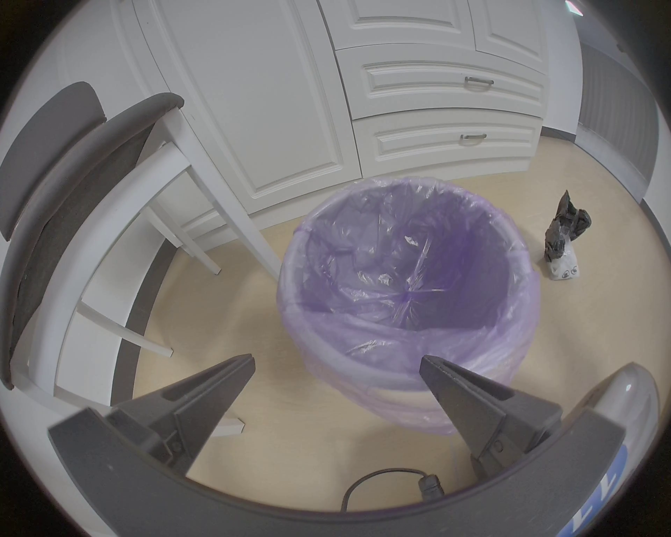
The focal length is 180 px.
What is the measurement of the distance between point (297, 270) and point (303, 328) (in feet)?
0.198

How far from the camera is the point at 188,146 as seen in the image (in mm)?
148

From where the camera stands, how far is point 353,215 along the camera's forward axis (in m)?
0.230

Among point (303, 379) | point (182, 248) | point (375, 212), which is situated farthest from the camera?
point (182, 248)

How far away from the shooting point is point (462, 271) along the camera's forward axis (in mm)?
194

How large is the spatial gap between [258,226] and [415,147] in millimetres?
599

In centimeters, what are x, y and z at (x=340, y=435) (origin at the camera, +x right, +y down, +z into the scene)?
(0.9, 29.1, 24.8)

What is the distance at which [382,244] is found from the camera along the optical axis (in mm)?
259

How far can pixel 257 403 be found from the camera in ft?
1.012

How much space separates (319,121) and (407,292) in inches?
17.97

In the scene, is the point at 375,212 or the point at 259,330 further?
the point at 259,330

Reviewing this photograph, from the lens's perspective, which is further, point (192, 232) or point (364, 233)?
point (192, 232)

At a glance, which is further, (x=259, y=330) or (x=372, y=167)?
(x=372, y=167)

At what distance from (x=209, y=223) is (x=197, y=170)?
0.505 m

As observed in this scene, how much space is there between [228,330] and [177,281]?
464 mm

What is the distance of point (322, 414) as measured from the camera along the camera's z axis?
0.907 ft

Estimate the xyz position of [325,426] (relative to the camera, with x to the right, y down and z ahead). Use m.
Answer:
(-0.017, 0.283, 0.262)

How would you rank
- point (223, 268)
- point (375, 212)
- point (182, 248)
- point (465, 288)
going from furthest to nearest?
point (182, 248), point (223, 268), point (375, 212), point (465, 288)

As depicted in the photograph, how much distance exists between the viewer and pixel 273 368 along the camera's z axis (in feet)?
1.147

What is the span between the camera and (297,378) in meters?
0.326

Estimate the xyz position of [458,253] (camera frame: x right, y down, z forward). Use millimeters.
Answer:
(153, -19, 197)

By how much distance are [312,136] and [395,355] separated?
522 millimetres

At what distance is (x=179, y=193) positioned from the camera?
45.6 centimetres
